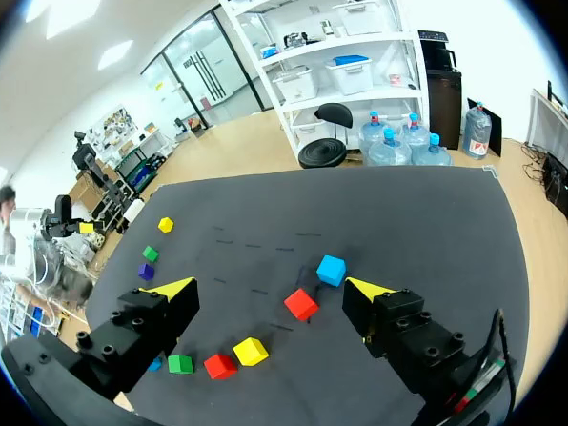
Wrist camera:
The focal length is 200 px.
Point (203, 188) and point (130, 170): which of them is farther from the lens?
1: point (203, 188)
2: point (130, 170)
2
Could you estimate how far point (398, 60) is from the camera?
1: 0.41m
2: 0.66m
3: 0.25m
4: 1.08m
4
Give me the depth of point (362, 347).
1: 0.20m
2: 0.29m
1
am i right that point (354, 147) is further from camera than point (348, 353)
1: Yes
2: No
1
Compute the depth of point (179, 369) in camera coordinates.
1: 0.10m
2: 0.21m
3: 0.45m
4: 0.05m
2
